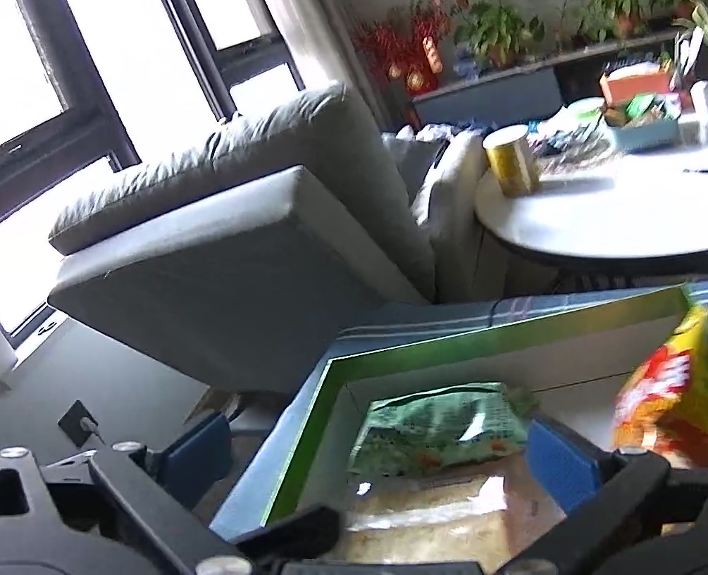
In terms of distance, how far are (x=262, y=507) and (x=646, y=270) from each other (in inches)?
21.72

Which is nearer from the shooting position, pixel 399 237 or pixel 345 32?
pixel 399 237

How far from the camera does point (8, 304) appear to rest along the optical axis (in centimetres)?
104.2

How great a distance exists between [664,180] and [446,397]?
2.204ft

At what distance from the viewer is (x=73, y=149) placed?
4.080 ft

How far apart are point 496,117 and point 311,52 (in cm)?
87.1

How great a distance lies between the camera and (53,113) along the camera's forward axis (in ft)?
4.050

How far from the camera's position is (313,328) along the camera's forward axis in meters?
0.755

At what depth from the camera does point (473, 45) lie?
2134 millimetres

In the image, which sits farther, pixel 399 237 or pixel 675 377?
pixel 399 237

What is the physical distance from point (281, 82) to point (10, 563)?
2437 millimetres

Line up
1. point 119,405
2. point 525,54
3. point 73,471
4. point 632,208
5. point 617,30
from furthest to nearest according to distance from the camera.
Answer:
point 525,54 → point 617,30 → point 119,405 → point 632,208 → point 73,471

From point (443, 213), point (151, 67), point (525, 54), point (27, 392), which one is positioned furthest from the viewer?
point (525, 54)

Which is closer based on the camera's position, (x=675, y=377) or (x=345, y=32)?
(x=675, y=377)

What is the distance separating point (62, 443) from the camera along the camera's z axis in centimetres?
101.4

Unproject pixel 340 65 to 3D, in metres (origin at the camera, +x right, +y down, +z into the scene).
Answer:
(-0.067, -0.992, 2.201)

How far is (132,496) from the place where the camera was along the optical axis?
0.072 m

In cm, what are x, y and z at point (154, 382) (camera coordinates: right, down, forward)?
(-53.1, 24.9, 130.6)

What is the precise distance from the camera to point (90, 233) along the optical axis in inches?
29.20

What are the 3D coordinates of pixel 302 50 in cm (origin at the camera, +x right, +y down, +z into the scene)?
(-23.8, -106.1, 217.2)

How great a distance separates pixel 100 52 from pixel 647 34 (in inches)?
83.20

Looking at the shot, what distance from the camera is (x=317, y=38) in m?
2.133

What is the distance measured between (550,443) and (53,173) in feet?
4.583
